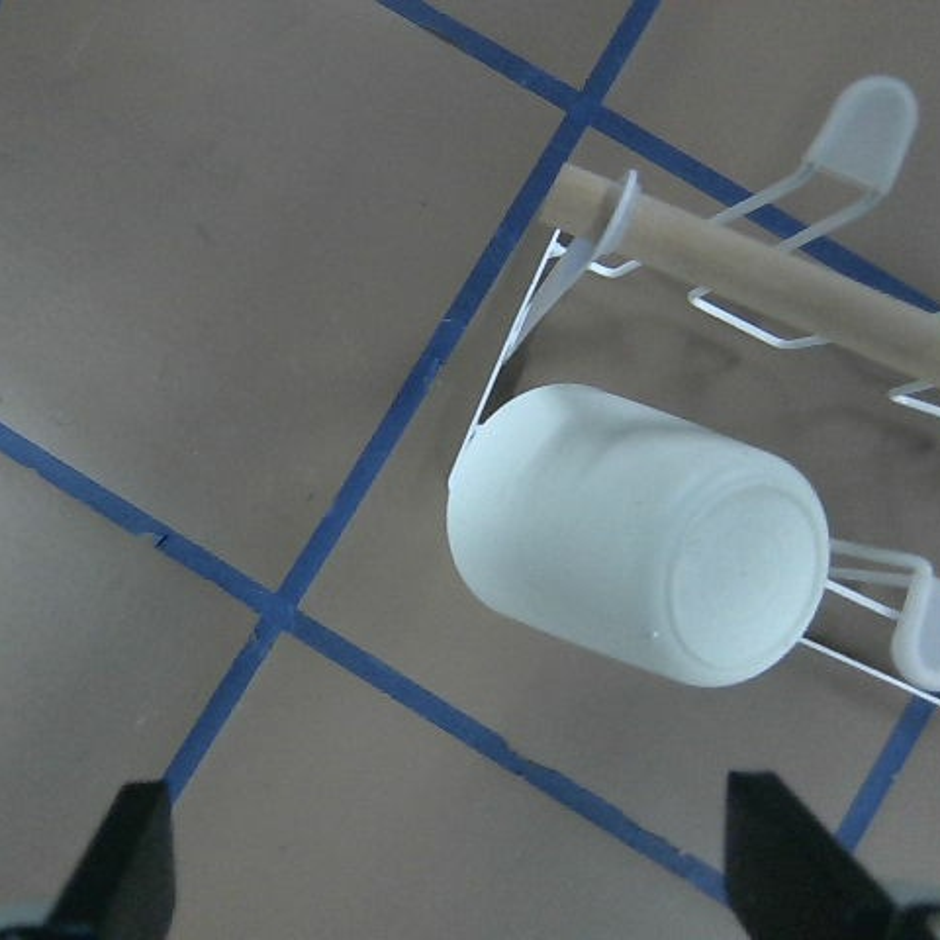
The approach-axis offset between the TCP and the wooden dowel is 5.1cm.
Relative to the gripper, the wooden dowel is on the right.
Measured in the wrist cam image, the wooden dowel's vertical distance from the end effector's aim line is 9.4cm up.
